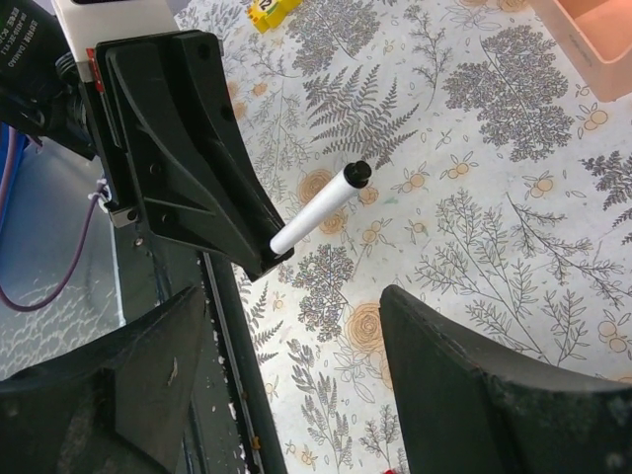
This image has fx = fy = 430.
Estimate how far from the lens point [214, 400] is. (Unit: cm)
38.3 centimetres.
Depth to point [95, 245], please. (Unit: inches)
22.3 inches.
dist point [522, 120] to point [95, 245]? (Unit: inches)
20.7 inches.
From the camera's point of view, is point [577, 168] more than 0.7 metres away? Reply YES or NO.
NO.
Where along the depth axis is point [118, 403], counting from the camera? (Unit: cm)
7.4 centimetres.
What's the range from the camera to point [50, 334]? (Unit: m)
0.547 metres.
